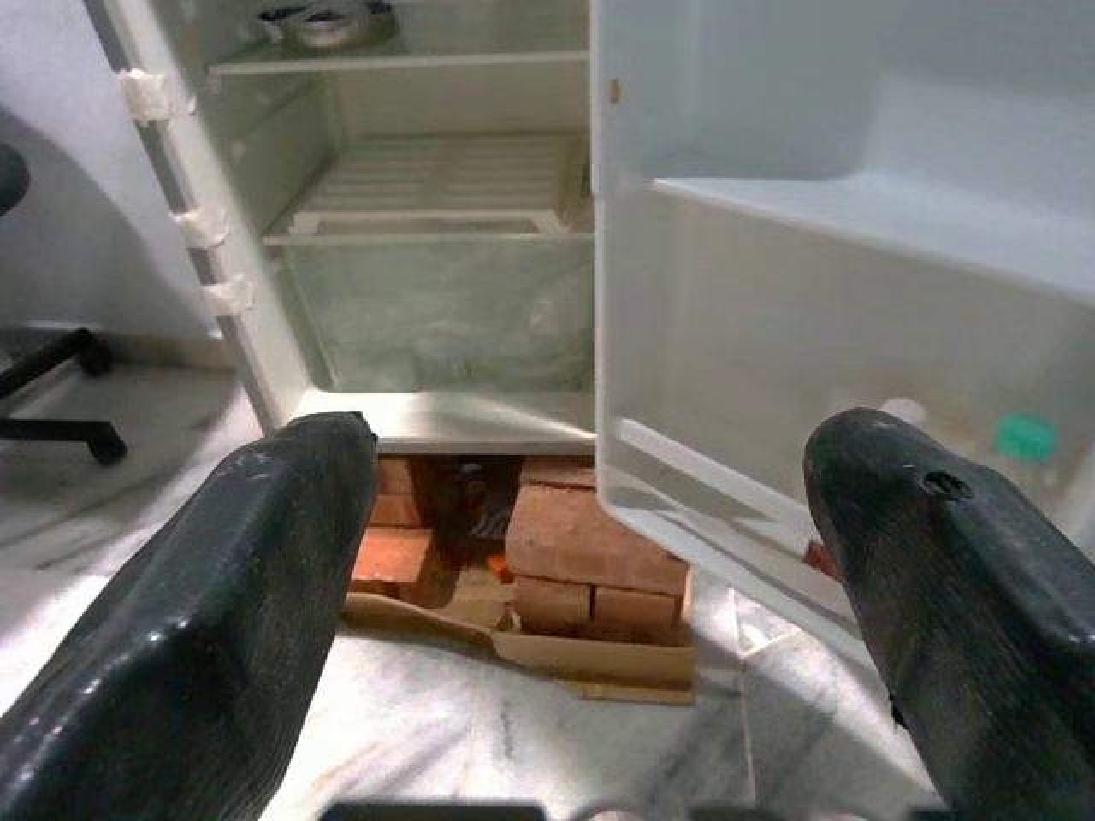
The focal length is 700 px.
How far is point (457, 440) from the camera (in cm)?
85.8
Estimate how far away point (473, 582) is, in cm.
96.8
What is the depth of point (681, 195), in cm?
46.3
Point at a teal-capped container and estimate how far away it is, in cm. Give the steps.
Location: (1023, 438)
Endpoints: (1020, 460), (1032, 416)
Span in pixels = √((1032 - 1020)² + (460 - 416)²) = 46 px
Physical span ≈ 2.9 cm
Depth = focal length · physical span / span in pixels = 700 · 2.9 / 46 = 44.1 cm
